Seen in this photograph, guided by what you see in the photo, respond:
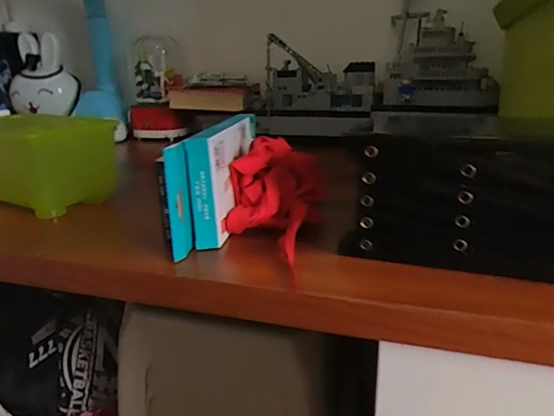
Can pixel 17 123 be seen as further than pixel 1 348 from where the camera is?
No

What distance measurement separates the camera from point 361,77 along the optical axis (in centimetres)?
68.8

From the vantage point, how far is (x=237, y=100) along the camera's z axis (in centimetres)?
72.6

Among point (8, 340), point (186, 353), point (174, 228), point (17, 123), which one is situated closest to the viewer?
point (174, 228)

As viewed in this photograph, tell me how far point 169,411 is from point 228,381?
0.348 feet

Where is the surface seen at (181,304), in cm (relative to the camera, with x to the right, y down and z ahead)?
(-6.4, 6.5, 30.1)

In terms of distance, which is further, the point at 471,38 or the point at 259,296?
the point at 471,38

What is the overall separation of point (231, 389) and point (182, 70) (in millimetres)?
562

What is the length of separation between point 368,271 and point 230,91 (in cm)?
50.5

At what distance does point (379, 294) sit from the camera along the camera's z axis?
0.909ft

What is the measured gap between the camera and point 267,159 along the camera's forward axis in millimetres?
365

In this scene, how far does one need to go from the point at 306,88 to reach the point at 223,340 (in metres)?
0.395

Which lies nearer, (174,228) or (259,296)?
(259,296)

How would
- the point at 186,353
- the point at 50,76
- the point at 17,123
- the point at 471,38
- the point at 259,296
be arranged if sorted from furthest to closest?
the point at 50,76, the point at 471,38, the point at 186,353, the point at 17,123, the point at 259,296

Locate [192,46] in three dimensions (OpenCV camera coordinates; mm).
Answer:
(-153, -293, 819)

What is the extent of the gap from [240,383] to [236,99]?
42.6 cm

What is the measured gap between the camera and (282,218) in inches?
14.70

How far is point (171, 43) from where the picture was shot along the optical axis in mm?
776

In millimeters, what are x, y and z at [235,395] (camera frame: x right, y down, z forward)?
(-53, 238, 571)

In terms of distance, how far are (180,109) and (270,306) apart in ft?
1.802

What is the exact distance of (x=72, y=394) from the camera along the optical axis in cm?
71.1

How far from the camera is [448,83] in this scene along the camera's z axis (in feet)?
2.131

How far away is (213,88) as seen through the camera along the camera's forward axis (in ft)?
2.403
